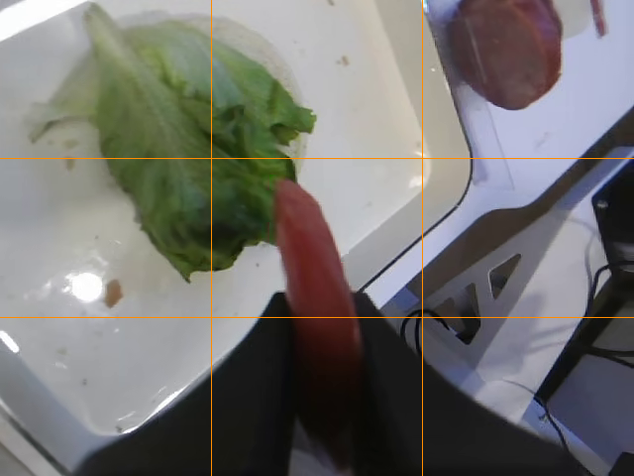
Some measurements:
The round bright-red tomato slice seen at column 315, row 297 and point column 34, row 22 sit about 16.6 centimetres from each other.
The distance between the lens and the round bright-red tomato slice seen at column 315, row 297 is 9.7 centimetres.
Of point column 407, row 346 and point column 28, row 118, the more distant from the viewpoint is point column 28, row 118.
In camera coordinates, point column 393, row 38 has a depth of 26.7 centimetres.
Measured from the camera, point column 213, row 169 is 19.3 centimetres away.
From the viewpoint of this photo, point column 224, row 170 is 19.4 centimetres away.
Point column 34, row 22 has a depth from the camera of 18.6 centimetres.
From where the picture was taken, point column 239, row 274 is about 24.5 centimetres away.
